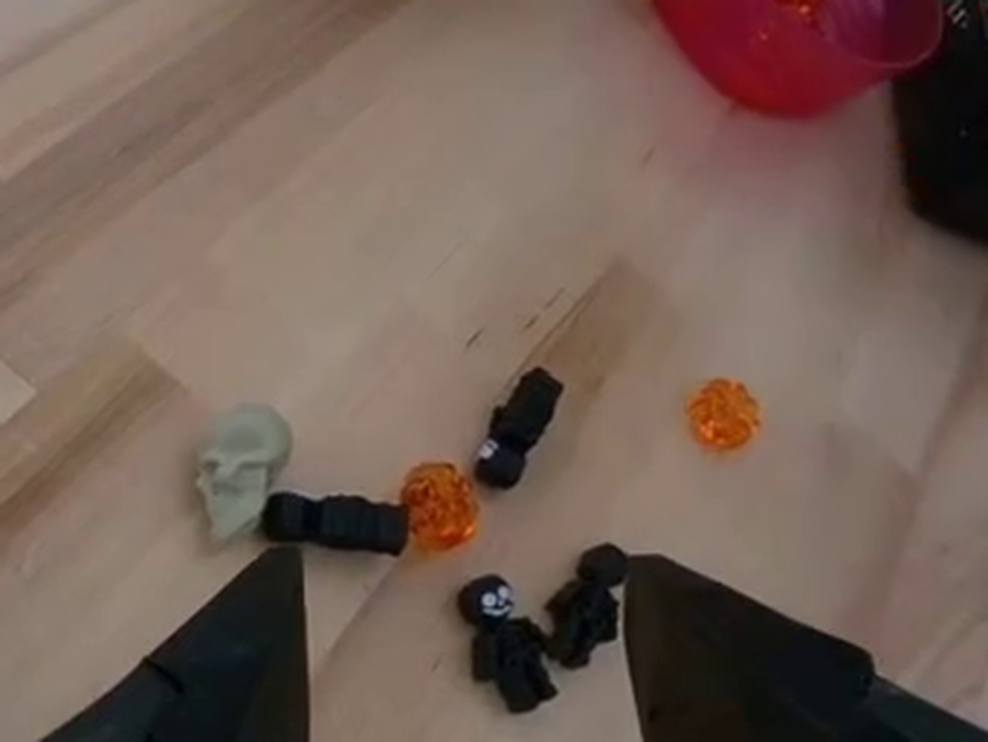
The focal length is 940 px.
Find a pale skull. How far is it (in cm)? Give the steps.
Location: (241, 468)
Endpoints: (208, 530), (265, 406)
Size in the image = √((265 − 208)² + (530 − 406)²) = 136 px
True size ≈ 3.2 cm
Distance = focal length × true size ÷ size in the image = 940 × 3.2 ÷ 136 = 22.1 cm
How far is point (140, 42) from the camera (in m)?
0.270
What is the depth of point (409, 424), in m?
0.260
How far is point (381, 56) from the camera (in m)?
0.305
